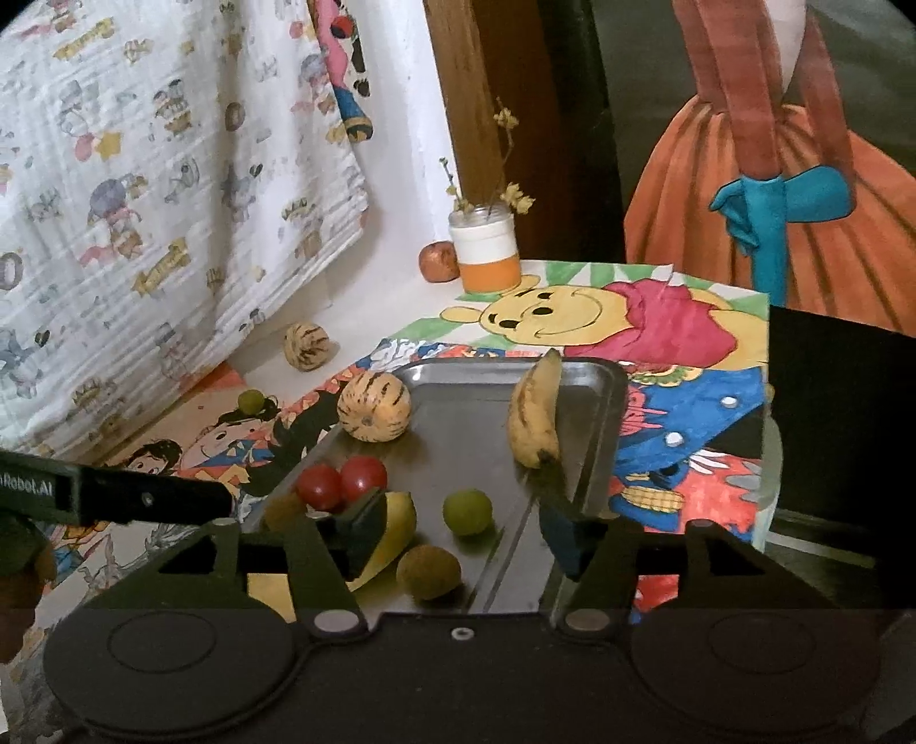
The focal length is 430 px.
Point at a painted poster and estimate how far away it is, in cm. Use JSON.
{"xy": [765, 119], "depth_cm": 42.8}
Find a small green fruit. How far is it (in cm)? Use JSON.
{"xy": [465, 510], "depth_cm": 21.7}
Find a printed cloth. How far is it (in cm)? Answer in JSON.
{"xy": [182, 177], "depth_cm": 32.3}
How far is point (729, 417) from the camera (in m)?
0.242
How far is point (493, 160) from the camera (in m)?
0.541
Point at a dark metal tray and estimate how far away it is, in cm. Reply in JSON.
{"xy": [453, 445], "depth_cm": 29.5}
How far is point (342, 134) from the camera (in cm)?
45.6
